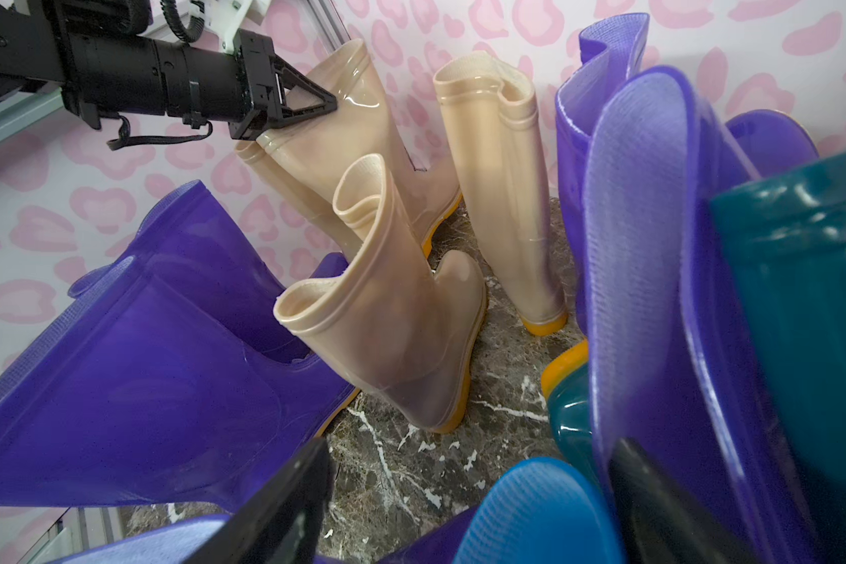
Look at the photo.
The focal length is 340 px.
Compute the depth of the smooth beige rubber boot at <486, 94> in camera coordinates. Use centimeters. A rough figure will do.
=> Roughly 30 centimeters.
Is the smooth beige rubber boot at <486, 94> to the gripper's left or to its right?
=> Right.
